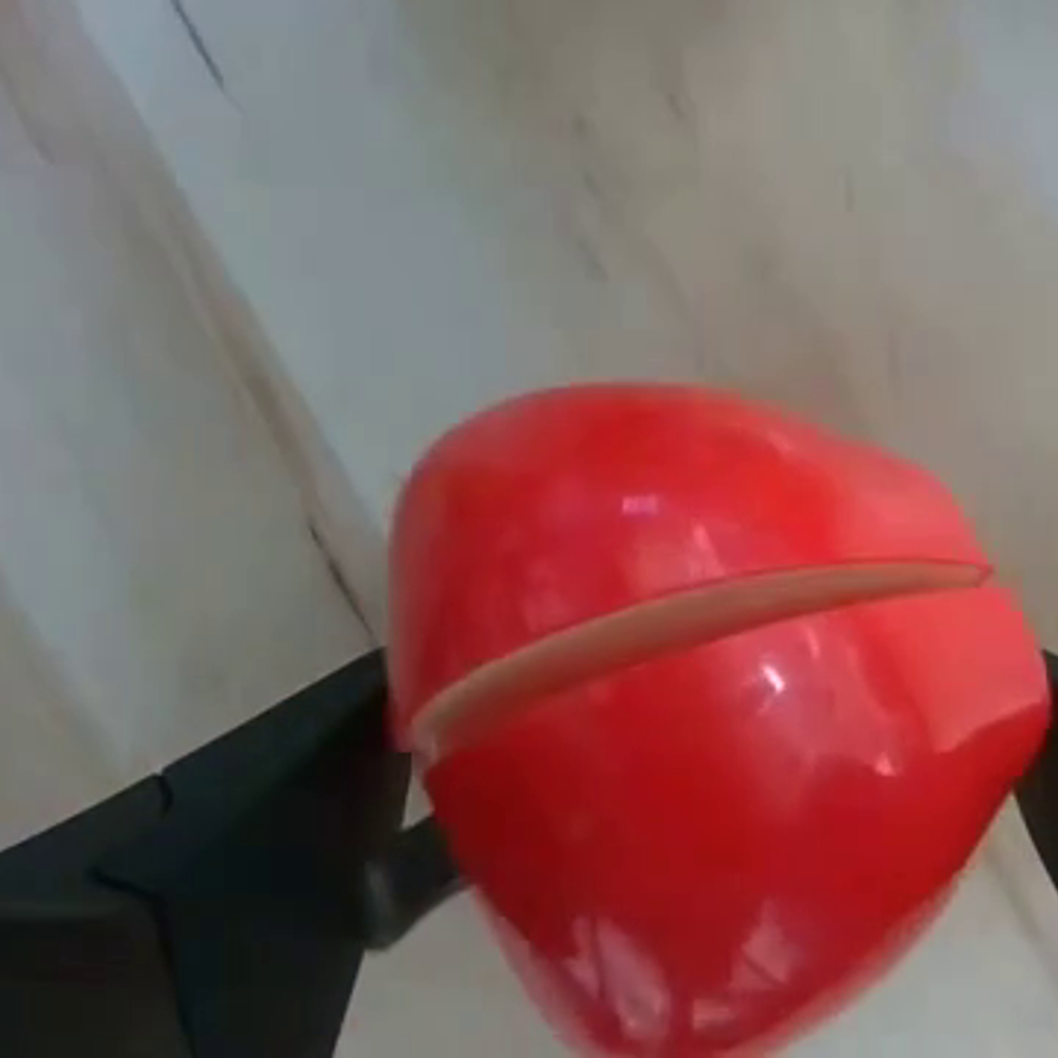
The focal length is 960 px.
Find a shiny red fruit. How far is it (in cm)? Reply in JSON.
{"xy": [706, 747], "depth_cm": 6.6}
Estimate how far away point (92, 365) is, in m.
0.118
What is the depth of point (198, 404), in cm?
11.7
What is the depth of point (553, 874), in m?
0.068
